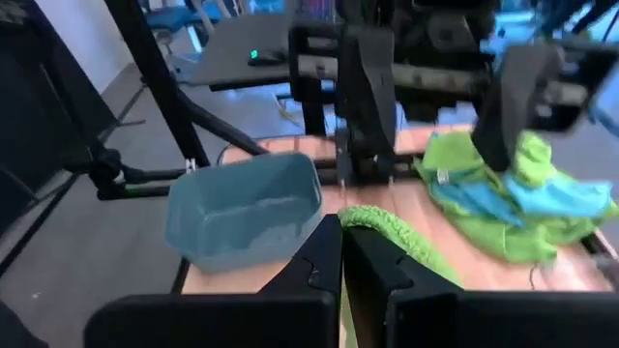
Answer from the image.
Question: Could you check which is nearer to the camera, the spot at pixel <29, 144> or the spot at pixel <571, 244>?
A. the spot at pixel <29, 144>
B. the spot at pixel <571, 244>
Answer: B

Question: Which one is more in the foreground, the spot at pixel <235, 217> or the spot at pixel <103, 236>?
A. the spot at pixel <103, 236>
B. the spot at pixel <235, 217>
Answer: B

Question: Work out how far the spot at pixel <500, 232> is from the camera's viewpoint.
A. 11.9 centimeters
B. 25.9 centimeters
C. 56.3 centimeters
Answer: C

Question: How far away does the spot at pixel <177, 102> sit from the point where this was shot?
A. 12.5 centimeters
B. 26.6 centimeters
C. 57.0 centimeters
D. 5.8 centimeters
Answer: C

